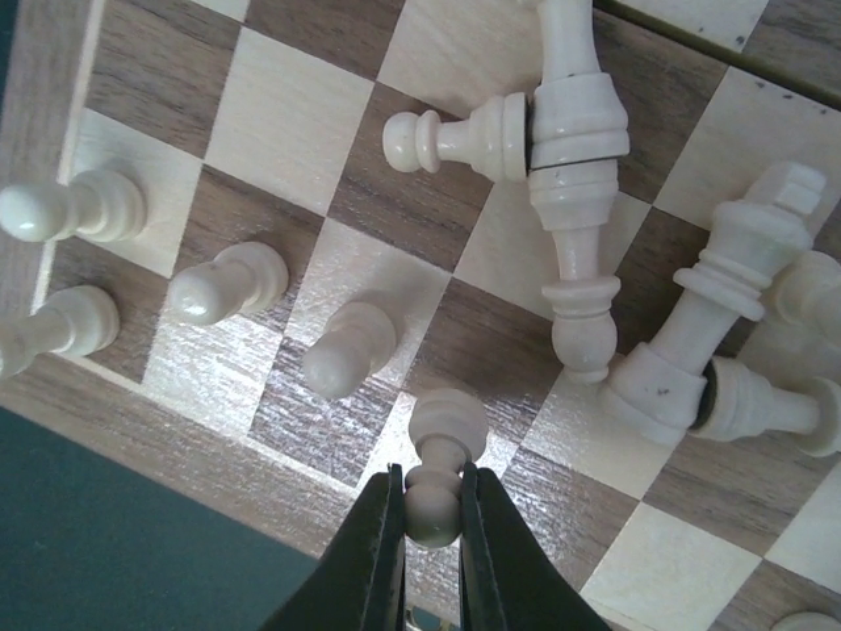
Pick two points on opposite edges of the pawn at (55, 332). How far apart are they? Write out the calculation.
Actual size ≈ 1.3 cm
Edge pixels: (46, 300), (62, 355)
Size in pixels = √((62 − 46)² + (355 − 300)²) = 57 px
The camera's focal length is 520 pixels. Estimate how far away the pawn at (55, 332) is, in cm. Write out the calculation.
Distance from the camera = focal length × actual size / size in pixels = 520 × 1.3 / 57 = 11.9 cm
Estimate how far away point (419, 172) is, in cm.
10.8
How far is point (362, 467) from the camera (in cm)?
12.8
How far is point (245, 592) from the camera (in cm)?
17.5
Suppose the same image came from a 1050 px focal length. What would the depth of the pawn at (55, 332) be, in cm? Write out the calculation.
Distance from the camera = focal length × actual size / size in pixels = 1050 × 1.3 / 57 = 23.9 cm
